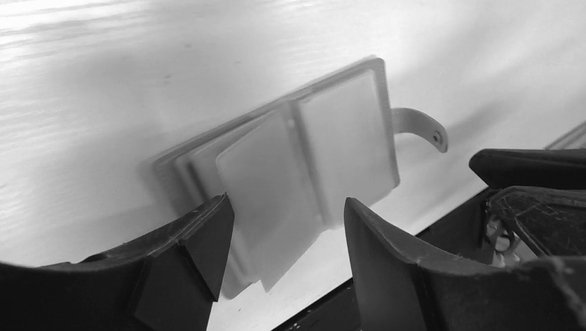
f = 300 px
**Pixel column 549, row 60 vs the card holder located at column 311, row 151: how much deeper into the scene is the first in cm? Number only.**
15.2

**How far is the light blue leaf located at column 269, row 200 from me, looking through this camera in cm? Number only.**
18.5

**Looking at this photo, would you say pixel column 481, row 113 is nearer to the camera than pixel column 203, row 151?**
No

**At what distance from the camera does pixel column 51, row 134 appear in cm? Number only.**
12.4

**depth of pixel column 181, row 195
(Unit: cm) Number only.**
15.8

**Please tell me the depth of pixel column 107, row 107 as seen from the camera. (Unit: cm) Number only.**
13.2

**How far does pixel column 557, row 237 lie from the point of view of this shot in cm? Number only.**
13.3

